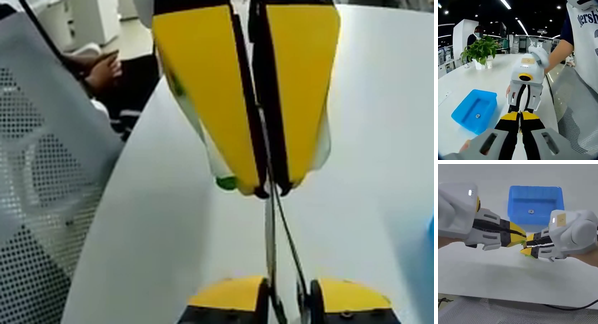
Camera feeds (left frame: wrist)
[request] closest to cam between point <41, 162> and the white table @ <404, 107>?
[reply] Point <41, 162>
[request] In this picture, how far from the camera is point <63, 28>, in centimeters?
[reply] 295.7 cm
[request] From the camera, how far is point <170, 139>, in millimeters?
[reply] 275 mm
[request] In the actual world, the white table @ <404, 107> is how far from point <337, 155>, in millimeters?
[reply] 114 mm
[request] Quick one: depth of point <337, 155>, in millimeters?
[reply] 225 mm
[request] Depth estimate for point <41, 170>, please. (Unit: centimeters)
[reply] 22.3 cm
